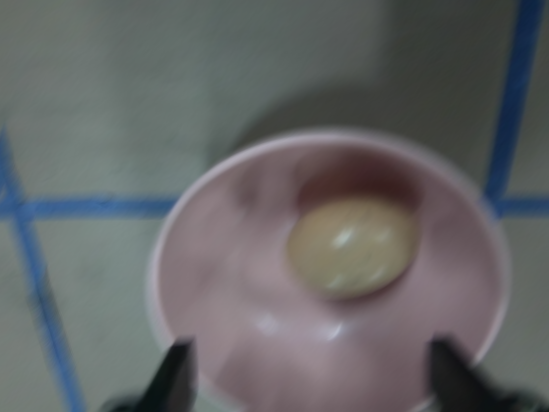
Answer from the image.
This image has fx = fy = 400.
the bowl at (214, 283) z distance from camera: 7.6 inches
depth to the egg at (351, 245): 6.6 inches
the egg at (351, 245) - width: 2.3 inches
